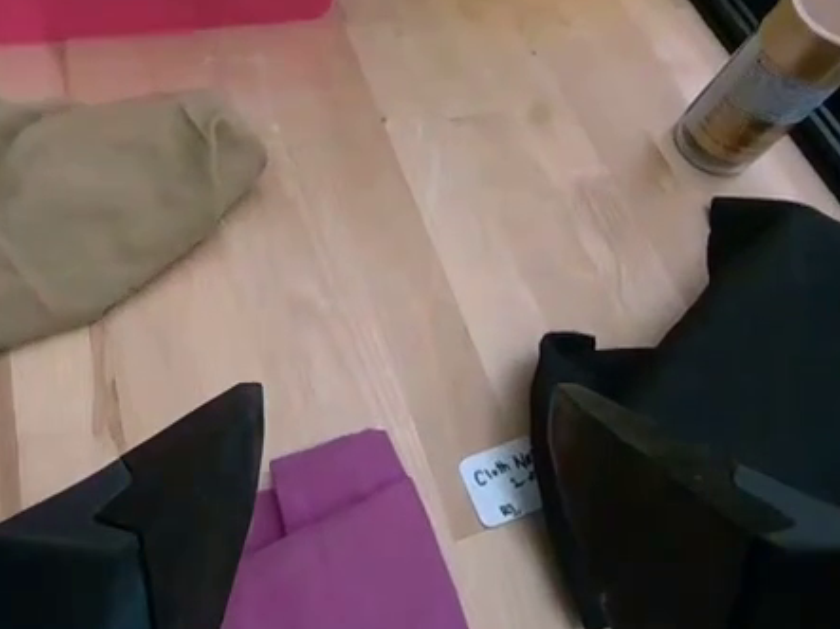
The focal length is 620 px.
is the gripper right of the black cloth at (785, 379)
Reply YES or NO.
NO.

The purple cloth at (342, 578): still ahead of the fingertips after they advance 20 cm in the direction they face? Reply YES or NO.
NO.

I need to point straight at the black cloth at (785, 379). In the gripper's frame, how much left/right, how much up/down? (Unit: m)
Go 0.211 m right and 0.091 m down.

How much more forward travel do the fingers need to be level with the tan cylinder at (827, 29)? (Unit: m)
Approx. 0.269 m.

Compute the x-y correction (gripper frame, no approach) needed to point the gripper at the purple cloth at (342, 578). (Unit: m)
Go 0.014 m left and 0.133 m down.

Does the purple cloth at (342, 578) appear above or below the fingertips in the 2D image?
The purple cloth at (342, 578) appears below the fingertips in the 2D image.

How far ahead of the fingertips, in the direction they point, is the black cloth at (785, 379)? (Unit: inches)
7.2 in or so.

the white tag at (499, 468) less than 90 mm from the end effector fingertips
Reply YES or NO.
NO.

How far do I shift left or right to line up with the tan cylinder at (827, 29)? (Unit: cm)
It's 25.0 cm right.

